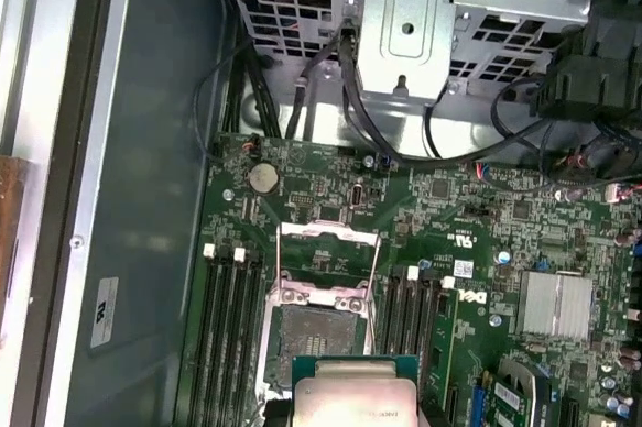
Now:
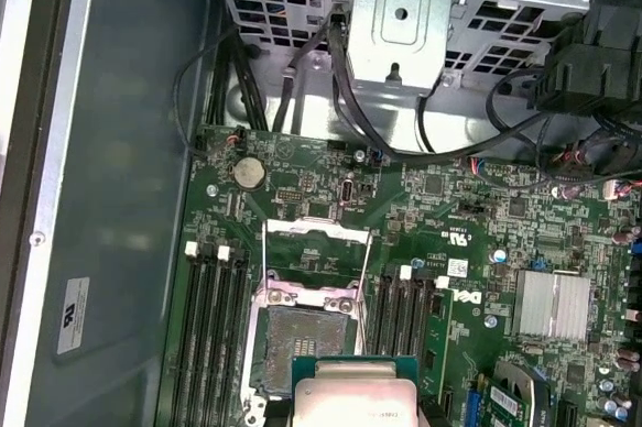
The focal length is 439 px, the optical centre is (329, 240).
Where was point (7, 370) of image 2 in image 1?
[50, 360]
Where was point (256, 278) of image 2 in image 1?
[269, 279]
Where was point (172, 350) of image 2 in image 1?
[190, 347]
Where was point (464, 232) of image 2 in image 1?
[469, 234]
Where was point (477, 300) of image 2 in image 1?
[482, 300]
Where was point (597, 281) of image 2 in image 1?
[599, 281]
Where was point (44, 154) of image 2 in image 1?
[83, 165]
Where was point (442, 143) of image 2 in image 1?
[448, 149]
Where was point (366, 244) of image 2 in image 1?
[375, 246]
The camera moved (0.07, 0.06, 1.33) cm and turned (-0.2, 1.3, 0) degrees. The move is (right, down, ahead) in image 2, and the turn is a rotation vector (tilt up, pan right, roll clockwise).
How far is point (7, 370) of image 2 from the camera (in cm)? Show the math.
Match in image 1: (50, 360)
Lens distortion: small
Corrected for the turn = (50, 360) rotated by (0.2, -1.3, 0) degrees = (36, 360)
Parallax in x = 36 - 7 = 29 px
Pixels from centre = 36 - 329 = -293 px
Depth = (focal length * move right - pixels from centre * move ahead) / parallax = (439 * 0.07 - (-293) * 1.33) / 29 = (30.73 - (-389.69)) / 29 = 420.42 / 29 = 14.5 cm
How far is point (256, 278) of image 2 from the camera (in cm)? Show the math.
Match in image 1: (269, 279)
Lens distortion: small
Corrected for the turn = (269, 279) rotated by (0.2, -1.3, 0) degrees = (259, 278)
Parallax in x = 259 - 256 = 3 px, too small to triangulate
Estimated depth: about 28.9 cm
